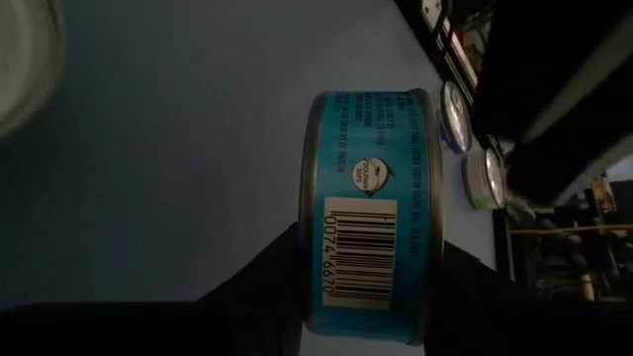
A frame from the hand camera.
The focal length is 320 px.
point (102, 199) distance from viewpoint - 116 millimeters.
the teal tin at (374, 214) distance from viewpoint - 77 millimeters.
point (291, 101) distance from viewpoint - 205 millimeters.
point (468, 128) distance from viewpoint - 399 millimeters.
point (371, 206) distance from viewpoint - 77 millimeters.
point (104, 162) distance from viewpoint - 119 millimeters.
